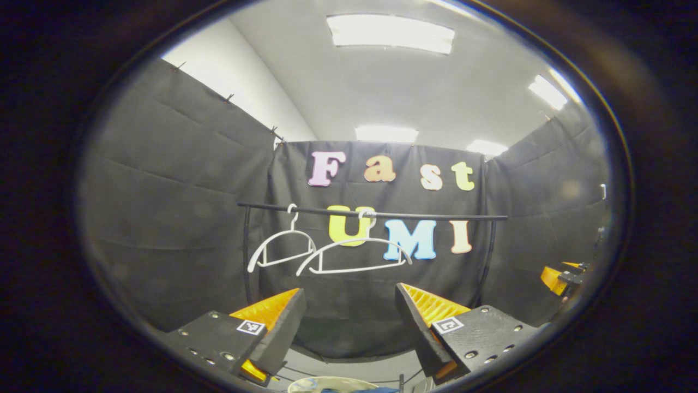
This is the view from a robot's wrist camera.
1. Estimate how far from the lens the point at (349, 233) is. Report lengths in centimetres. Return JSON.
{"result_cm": 117.3}
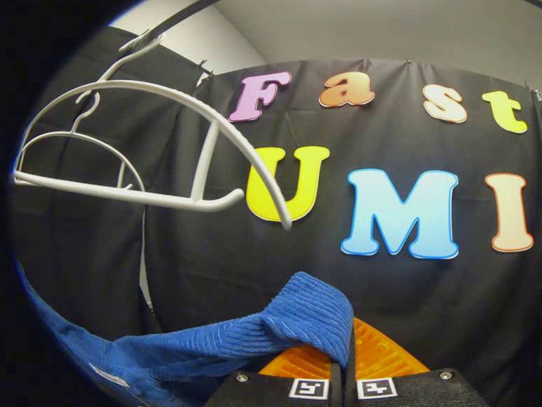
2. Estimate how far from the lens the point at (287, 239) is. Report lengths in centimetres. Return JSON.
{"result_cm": 70.0}
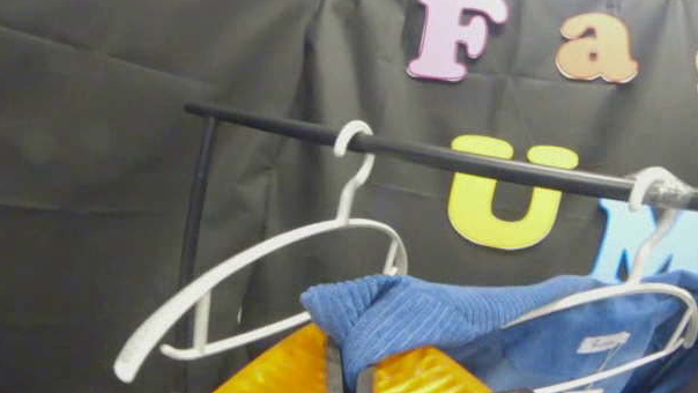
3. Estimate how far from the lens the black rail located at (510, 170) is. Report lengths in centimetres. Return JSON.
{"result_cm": 24.8}
